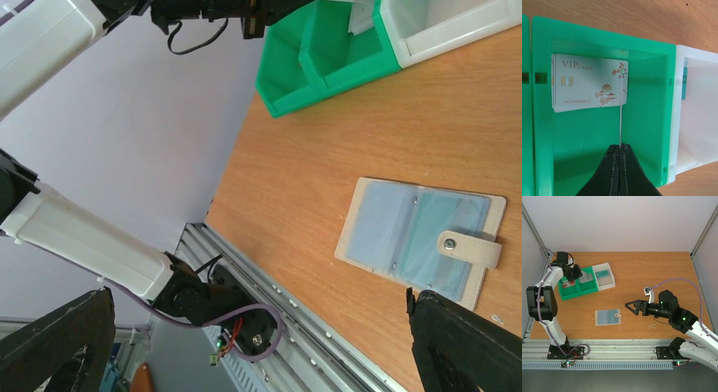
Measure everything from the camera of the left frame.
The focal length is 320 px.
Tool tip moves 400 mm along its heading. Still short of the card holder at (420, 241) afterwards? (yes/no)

no

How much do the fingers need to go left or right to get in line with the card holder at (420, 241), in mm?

right: 156 mm

